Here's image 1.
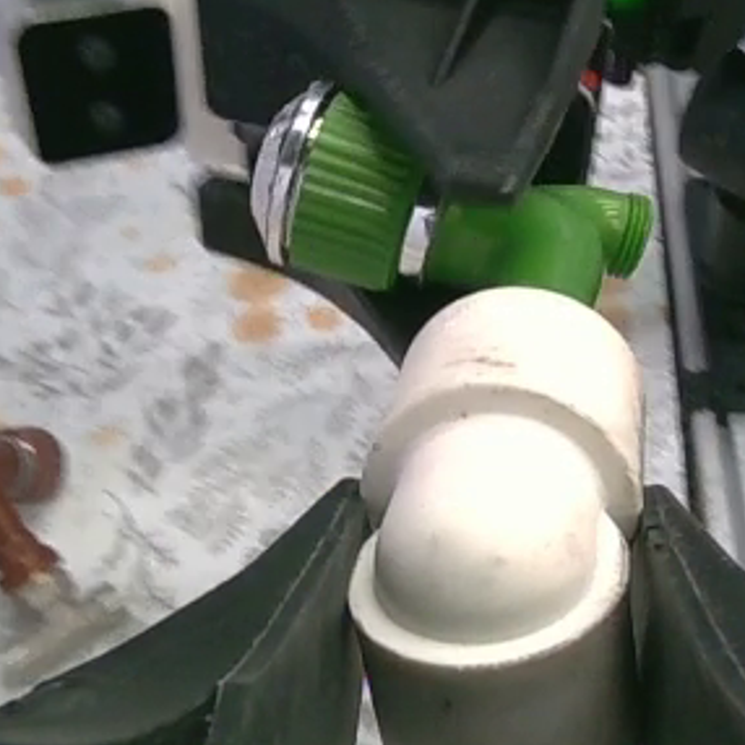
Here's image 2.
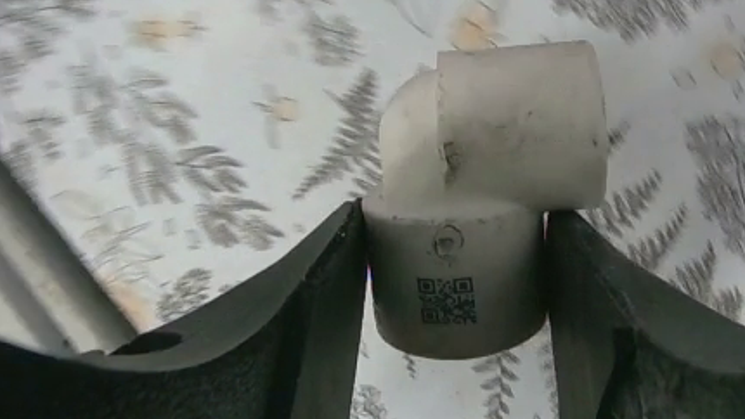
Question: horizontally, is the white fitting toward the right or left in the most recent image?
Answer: right

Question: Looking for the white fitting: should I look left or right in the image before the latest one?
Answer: right

